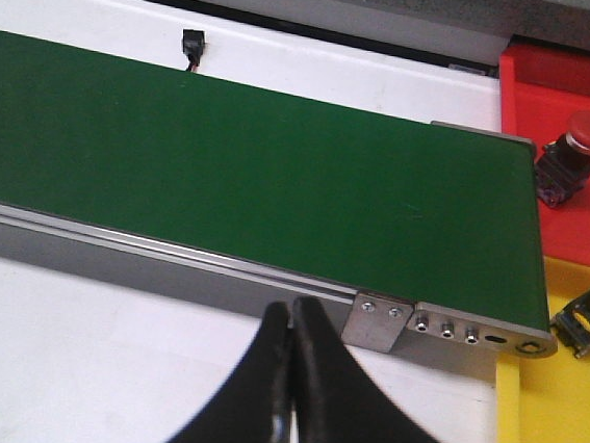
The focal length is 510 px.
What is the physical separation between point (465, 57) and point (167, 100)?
32.5 centimetres

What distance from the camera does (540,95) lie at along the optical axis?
0.516 m

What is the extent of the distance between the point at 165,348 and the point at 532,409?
9.27 inches

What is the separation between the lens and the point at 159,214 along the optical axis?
12.20 inches

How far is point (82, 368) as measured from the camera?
1.057ft

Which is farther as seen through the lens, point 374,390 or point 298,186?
point 298,186

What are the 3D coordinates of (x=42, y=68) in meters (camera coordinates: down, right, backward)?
(-0.113, -0.185, -0.373)

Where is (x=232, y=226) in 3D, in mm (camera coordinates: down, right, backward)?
(3, -38, -310)

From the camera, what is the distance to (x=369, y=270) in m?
0.302

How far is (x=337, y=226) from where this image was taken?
1.043 ft

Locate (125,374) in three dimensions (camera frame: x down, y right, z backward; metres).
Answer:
(0.095, -0.105, -0.322)

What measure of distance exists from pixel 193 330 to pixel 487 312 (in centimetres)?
18.4

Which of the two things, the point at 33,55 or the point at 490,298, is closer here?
the point at 490,298

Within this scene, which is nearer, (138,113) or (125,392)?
(125,392)

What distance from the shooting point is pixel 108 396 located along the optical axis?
0.314m

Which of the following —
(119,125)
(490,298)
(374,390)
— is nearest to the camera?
(374,390)

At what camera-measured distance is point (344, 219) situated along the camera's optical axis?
32.2cm

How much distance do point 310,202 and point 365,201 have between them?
3.6 cm

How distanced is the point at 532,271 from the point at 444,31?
295mm

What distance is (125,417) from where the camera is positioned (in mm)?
308

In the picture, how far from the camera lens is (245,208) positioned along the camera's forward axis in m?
0.319

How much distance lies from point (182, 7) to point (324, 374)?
0.552 metres

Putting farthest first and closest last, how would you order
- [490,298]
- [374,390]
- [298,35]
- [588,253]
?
[298,35] → [588,253] → [490,298] → [374,390]
